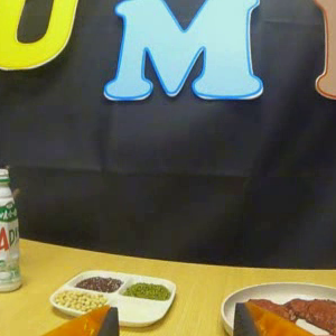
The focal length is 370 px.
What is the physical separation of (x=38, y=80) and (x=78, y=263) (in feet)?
1.79

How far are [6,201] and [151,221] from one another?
1.268 feet

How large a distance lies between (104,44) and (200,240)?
58.9cm

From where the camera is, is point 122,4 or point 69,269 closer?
point 69,269

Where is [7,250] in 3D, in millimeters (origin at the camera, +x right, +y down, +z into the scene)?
(-239, 140, 496)

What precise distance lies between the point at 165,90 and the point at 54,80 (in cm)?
29.5

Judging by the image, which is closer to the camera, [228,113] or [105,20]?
[228,113]

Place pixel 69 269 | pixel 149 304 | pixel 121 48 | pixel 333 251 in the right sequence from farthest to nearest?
pixel 121 48, pixel 333 251, pixel 69 269, pixel 149 304

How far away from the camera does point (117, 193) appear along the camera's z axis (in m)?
0.83

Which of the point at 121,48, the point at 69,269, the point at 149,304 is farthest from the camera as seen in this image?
the point at 121,48

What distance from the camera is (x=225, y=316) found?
42.2cm

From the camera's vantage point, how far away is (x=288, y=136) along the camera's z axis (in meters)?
0.77

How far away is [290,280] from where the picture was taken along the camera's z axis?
0.58m

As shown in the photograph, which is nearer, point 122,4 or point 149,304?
point 149,304

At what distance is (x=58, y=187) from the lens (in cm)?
85.6

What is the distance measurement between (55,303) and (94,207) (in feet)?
1.32

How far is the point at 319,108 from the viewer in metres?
0.76

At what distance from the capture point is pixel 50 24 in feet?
2.91

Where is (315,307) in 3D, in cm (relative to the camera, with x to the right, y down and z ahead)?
(19.6, 21.6, 43.2)

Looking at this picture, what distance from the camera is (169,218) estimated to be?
2.670ft

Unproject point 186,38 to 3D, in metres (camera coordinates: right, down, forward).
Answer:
(0.041, -0.347, 0.810)

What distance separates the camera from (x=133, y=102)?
2.731 feet

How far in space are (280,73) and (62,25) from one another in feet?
1.90
